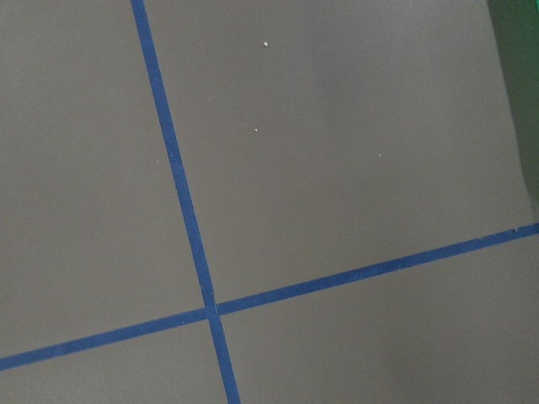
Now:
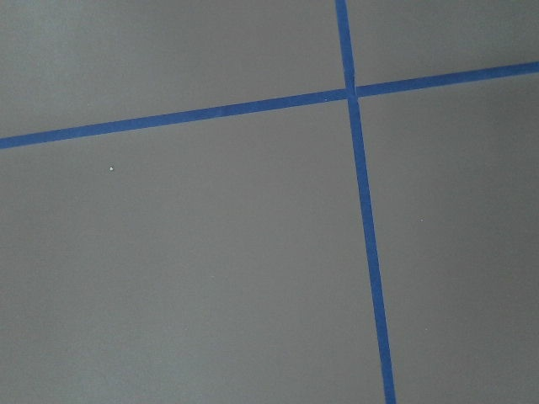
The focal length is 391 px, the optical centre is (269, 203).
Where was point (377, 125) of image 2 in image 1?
[245, 344]
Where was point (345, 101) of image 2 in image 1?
[206, 321]
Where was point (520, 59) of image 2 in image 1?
[391, 255]
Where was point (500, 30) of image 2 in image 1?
[367, 226]
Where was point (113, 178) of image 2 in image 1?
out of view
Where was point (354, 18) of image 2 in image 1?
[206, 229]
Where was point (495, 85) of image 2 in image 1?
[368, 285]
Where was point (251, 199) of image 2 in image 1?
out of view
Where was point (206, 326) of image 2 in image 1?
out of view
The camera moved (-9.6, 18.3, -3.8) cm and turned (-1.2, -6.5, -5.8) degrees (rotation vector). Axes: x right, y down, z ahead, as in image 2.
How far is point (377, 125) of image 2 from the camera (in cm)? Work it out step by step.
Match in image 1: (245, 344)
Lens distortion: small
Corrected for the turn = (245, 344) rotated by (1.2, 6.5, 5.8) degrees = (276, 334)
Parallax in y = 334 - 125 = 209 px
Pixels from centre = 334 - 203 = 131 px
Depth = (focal length × move down - pixels from centre × move ahead) / parallax = (391 × 18.3 - 131 × (-3.8)) / 209 = (7155.3 - (-497.8)) / 209 = 7653.1 / 209 = 36.6 cm
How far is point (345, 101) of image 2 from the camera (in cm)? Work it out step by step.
Match in image 1: (206, 321)
Lens distortion: small
Corrected for the turn = (206, 321) rotated by (1.2, 6.5, 5.8) degrees = (240, 306)
Parallax in y = 306 - 101 = 205 px
Pixels from centre = 306 - 203 = 103 px
Depth = (focal length × move down - pixels from centre × move ahead) / parallax = (391 × 18.3 - 103 × (-3.8)) / 205 = (7155.3 - (-391.4)) / 205 = 7546.7 / 205 = 36.8 cm
